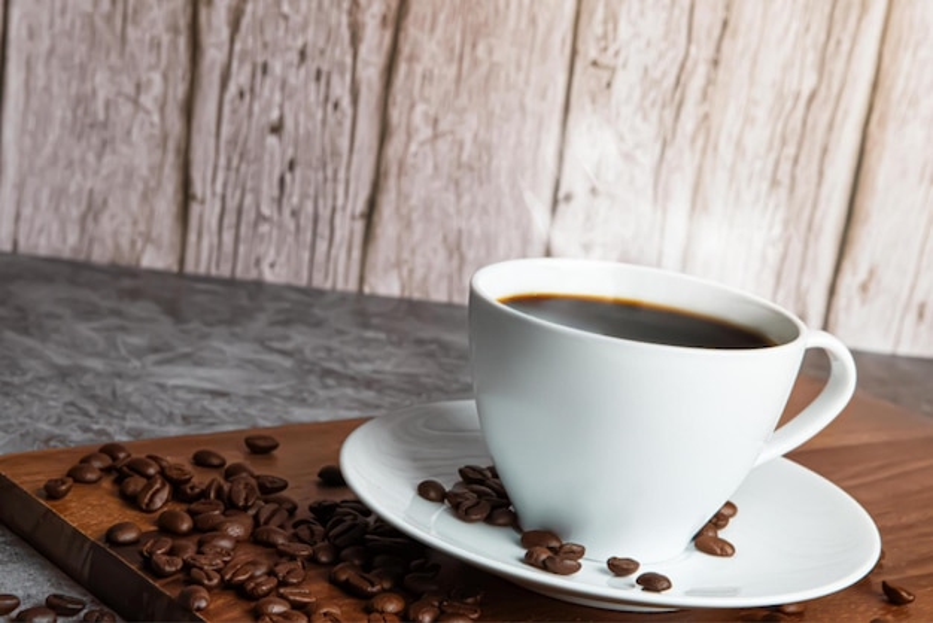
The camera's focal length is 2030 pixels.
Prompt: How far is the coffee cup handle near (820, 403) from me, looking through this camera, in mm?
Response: About 587 mm.

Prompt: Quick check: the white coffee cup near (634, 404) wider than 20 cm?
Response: No.

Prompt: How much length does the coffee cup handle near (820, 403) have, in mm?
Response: About 43 mm.

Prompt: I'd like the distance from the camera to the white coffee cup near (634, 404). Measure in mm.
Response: About 536 mm.

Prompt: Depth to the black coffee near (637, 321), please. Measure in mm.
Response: About 604 mm.

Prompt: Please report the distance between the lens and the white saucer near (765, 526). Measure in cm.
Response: About 58.5 cm.

